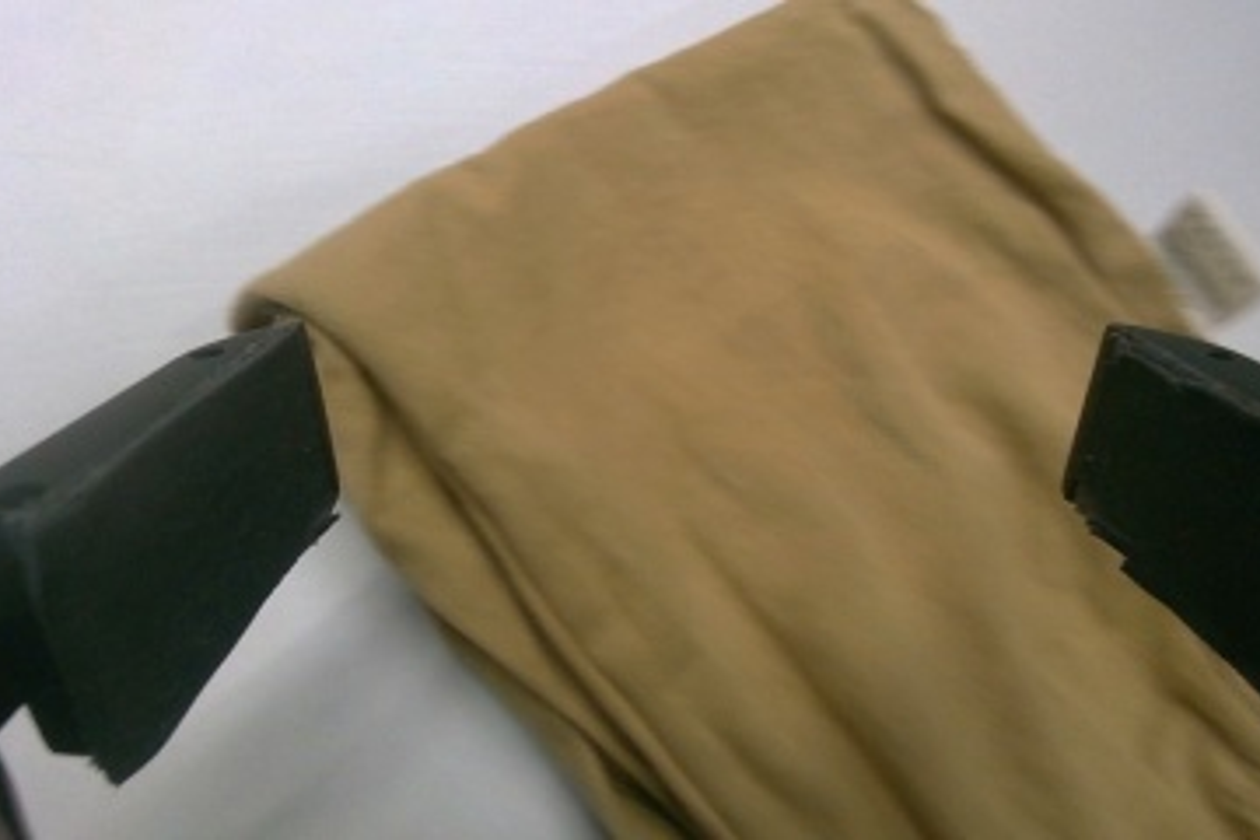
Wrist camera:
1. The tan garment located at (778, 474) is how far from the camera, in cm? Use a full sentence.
The range from the camera to the tan garment located at (778, 474) is 14.2 centimeters.
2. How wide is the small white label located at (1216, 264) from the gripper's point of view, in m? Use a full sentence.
The small white label located at (1216, 264) is roughly 0.015 meters across.
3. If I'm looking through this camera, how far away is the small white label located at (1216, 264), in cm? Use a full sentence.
Along the camera's viewing axis, the small white label located at (1216, 264) is 15.2 centimeters out.
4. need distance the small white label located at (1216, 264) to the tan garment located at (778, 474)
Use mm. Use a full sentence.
The distance of the small white label located at (1216, 264) from the tan garment located at (778, 474) is about 100 millimeters.
